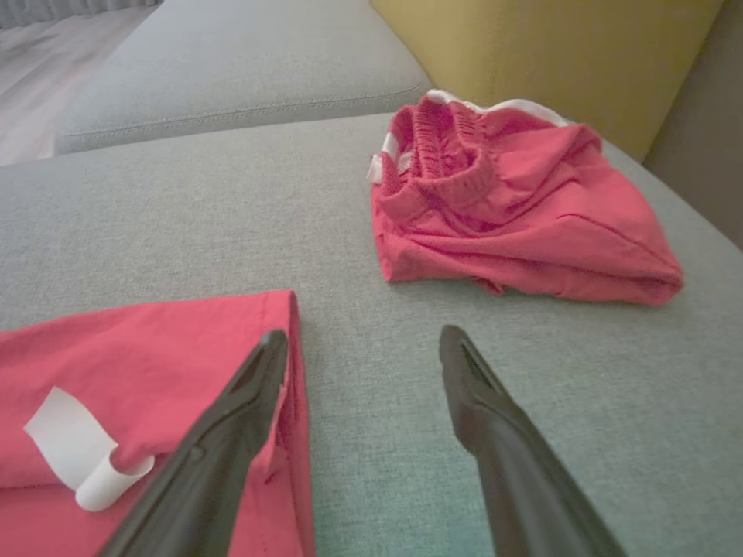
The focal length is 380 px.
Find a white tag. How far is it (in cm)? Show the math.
Location: (73, 442)
Endpoints: (62, 481), (102, 428)
Size in the image = sqrt((102 - 62)^2 + (481 - 428)^2) = 66 px
True size ≈ 2.5 cm
Depth = focal length * true size / size in the image = 380 * 2.5 / 66 = 14.4 cm
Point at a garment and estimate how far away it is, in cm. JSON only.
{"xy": [507, 210], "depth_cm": 19.2}
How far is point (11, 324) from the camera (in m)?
0.197
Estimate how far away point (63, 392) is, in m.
0.145
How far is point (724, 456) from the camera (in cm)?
15.0
